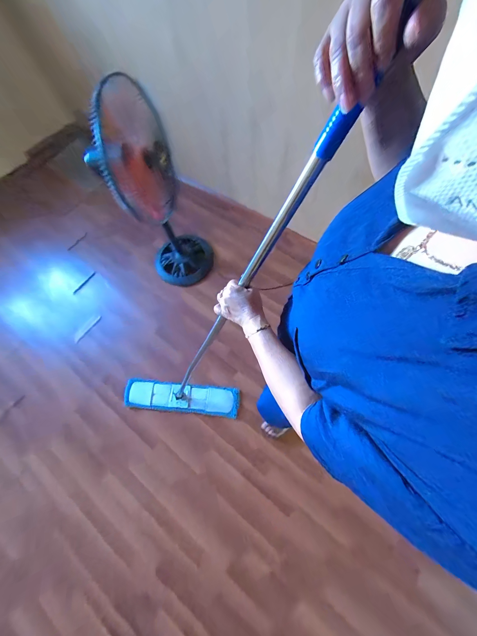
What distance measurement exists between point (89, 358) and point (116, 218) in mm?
989

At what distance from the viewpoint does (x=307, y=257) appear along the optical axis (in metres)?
1.384

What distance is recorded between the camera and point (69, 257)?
1554mm

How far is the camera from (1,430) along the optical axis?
1.132m

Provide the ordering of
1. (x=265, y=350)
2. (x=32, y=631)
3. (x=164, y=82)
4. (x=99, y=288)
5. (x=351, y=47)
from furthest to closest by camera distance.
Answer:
(x=99, y=288) → (x=32, y=631) → (x=164, y=82) → (x=265, y=350) → (x=351, y=47)

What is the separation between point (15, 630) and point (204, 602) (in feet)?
2.365

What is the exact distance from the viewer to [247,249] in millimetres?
1699

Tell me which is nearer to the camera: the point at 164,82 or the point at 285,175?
the point at 164,82

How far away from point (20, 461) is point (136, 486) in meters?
0.577

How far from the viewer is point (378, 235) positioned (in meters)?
0.223

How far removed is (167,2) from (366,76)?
2.154ft

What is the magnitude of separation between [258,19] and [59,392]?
187.9 centimetres

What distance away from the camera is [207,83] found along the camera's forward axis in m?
0.918

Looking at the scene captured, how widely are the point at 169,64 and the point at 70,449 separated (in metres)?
1.712

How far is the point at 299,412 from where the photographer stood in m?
0.329

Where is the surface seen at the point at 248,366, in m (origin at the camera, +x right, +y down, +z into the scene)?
(0.058, 0.293, 1.375)

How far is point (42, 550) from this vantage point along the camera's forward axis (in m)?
1.028

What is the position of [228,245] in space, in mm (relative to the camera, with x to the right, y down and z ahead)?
(-69, -520, 1638)

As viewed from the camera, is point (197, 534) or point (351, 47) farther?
point (197, 534)

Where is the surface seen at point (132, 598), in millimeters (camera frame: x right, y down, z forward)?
(-486, 1283, 1044)

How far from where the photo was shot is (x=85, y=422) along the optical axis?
4.187 feet

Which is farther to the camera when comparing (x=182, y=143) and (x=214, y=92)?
(x=182, y=143)

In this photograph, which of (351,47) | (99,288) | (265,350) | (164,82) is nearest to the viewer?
(351,47)
